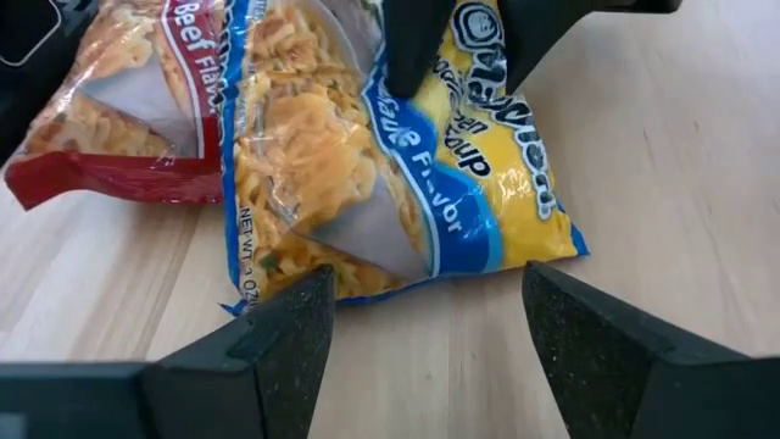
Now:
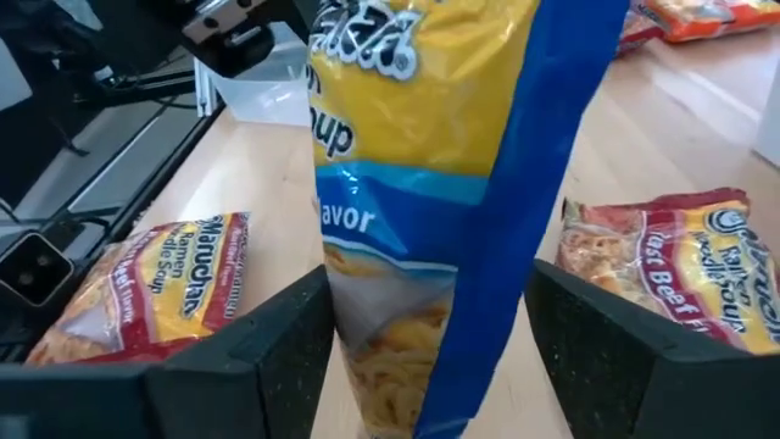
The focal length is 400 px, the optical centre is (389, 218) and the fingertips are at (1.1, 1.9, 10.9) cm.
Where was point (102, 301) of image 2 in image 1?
[157, 62]
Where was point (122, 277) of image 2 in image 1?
[190, 29]
